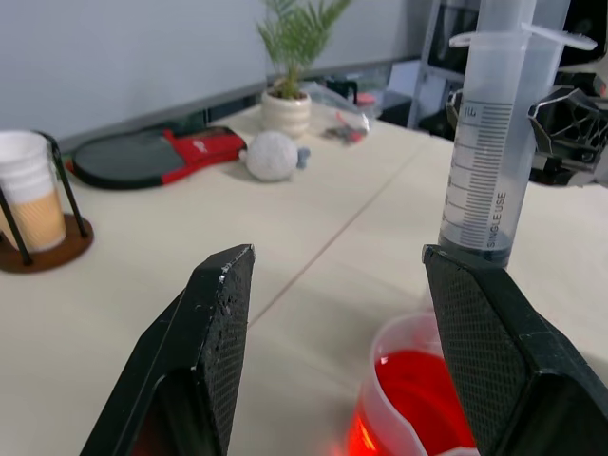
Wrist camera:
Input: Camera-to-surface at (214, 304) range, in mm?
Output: Approx. 68 millimeters
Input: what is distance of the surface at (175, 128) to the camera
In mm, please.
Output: Approx. 661 millimeters
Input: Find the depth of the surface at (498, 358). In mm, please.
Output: Approx. 65 millimeters
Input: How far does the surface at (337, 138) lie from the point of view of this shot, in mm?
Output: Approx. 746 millimeters
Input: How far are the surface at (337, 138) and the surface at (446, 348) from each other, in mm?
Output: Approx. 691 millimeters
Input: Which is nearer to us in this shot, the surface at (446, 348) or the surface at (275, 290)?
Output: The surface at (446, 348)
